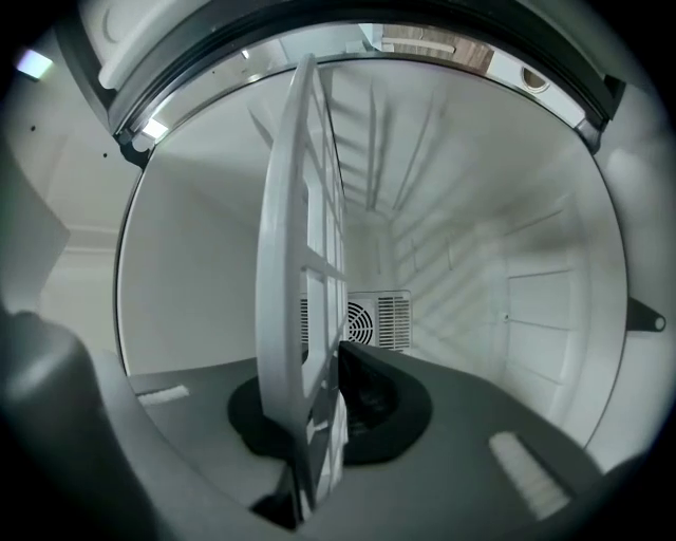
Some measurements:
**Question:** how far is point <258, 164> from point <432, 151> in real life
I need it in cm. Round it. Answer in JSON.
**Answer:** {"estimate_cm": 16}

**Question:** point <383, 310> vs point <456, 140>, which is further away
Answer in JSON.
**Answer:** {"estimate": "point <383, 310>"}

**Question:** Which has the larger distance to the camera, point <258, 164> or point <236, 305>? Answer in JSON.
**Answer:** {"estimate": "point <236, 305>"}

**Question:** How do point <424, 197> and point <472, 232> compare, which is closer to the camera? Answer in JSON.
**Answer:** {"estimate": "point <424, 197>"}

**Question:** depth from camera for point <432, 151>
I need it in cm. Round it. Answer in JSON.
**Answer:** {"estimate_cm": 12}

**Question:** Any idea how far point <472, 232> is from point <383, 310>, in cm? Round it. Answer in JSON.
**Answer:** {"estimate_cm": 20}

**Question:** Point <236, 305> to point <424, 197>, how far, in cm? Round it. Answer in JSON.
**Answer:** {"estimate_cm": 30}

